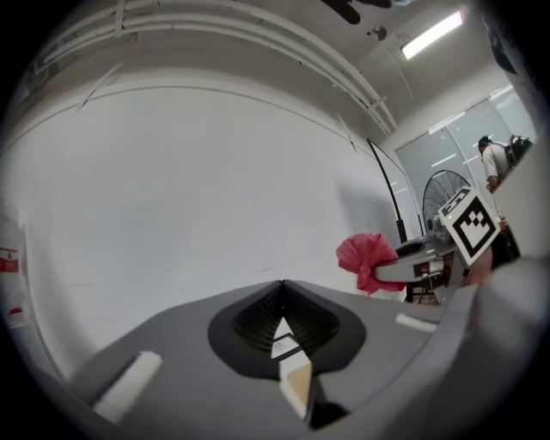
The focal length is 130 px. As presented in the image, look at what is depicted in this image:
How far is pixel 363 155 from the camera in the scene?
4.381 feet

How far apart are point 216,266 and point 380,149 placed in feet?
4.128

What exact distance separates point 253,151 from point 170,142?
0.383 metres

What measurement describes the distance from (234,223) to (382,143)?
9.764 feet

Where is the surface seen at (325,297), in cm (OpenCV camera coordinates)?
(3.2, 5.2, 7.5)

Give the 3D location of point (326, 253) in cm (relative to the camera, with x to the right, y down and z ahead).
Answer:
(25.7, 17.4, 62.8)

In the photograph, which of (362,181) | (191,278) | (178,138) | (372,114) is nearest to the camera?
(191,278)

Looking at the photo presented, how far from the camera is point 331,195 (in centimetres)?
76.7

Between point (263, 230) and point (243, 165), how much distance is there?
30.3 centimetres

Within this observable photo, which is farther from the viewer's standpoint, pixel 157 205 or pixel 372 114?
pixel 372 114

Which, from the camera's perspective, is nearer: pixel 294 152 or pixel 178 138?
pixel 178 138

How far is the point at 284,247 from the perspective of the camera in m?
0.527

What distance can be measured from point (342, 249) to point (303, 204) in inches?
17.48

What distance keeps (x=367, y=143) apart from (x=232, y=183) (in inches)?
90.01

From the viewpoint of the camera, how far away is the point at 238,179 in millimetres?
515

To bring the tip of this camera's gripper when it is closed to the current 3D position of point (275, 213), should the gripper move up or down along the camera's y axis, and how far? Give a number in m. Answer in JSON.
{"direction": "up", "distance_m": 0.078}

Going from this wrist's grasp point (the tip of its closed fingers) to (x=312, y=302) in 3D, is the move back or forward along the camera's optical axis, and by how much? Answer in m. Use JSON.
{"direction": "back", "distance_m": 0.038}

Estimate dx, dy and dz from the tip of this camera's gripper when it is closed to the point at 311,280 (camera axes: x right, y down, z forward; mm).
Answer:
(150, 225, 435)

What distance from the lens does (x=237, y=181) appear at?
0.511m

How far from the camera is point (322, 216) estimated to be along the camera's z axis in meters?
0.680

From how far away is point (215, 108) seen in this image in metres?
0.552

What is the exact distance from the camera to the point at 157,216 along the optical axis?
0.344 meters

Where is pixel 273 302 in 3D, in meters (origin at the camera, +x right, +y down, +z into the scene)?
(-0.002, 0.066, 0.093)

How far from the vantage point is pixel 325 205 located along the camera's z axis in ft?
2.339

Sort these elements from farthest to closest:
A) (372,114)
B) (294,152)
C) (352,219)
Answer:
(372,114) > (352,219) > (294,152)

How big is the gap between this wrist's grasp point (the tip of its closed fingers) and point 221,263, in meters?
0.368
